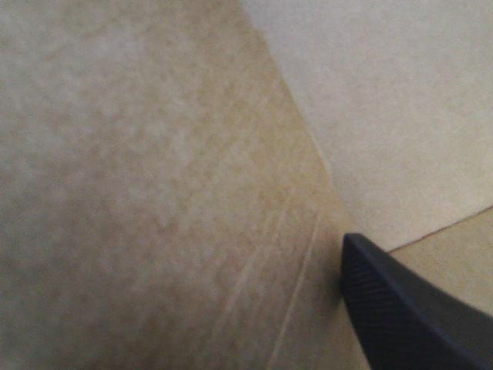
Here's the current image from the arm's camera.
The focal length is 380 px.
Q1. Give the vertical distance between the gripper's pointing direction and the board at (x=155, y=193) in the hand-mounted camera view. (in centimetres) No need to be exact.
A1. up: 5cm

Q2. Should you shift left or right to be lined up with the board at (x=155, y=193)?
A2. left

Q3. Could you estimate how far the board at (x=155, y=193) is from the camera? (in centimetres) No need to be exact.
A3. around 6cm

